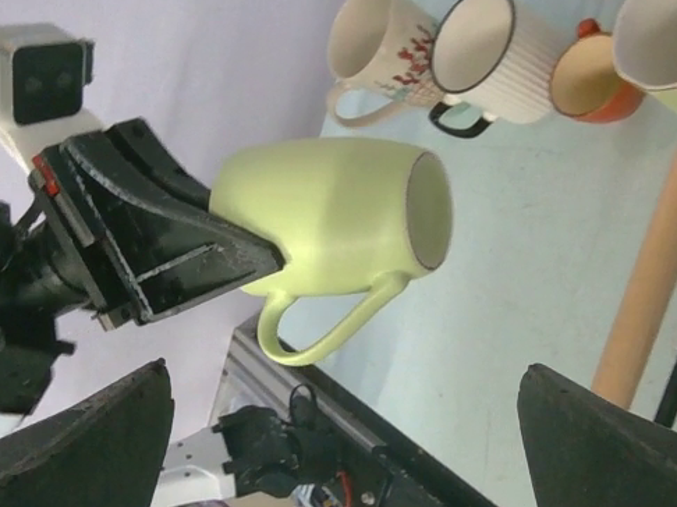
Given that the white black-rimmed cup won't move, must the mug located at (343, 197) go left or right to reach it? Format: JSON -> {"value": "right"}
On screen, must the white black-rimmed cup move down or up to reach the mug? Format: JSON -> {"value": "down"}
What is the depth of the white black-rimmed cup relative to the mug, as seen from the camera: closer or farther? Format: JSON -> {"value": "farther"}
